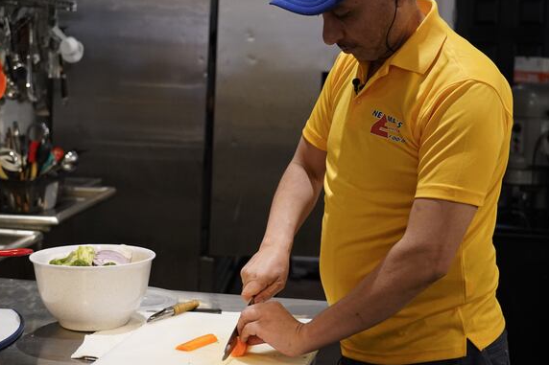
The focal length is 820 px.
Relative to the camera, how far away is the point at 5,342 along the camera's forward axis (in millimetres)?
1334

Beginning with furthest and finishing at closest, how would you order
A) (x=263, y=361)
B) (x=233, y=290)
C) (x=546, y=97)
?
(x=233, y=290)
(x=546, y=97)
(x=263, y=361)

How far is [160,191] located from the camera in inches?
147

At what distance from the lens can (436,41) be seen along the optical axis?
4.56ft

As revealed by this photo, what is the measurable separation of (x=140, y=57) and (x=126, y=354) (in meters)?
2.56

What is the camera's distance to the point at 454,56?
1.35 metres

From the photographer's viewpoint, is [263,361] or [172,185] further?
[172,185]

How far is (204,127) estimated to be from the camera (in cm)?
372

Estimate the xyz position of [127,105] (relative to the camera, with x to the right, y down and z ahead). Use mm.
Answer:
(-667, -348, 3701)

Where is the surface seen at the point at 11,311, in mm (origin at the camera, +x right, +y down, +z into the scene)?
(-471, 233, 1470)

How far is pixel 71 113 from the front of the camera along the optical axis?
3709 millimetres

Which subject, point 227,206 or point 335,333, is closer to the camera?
point 335,333

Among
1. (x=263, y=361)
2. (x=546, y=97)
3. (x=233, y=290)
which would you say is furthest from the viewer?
(x=233, y=290)

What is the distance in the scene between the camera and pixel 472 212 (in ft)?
4.22

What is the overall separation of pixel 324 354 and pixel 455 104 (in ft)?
9.07

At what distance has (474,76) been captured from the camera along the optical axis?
1291 millimetres

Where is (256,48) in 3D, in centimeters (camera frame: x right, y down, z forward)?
(-8, -62, 376)

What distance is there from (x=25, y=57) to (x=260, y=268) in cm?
197

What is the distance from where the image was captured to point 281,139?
12.5 feet

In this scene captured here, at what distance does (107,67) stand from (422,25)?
2485mm

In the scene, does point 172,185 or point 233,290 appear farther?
point 233,290

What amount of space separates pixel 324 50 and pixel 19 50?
4.47 feet

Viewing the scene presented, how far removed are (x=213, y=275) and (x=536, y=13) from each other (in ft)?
11.2
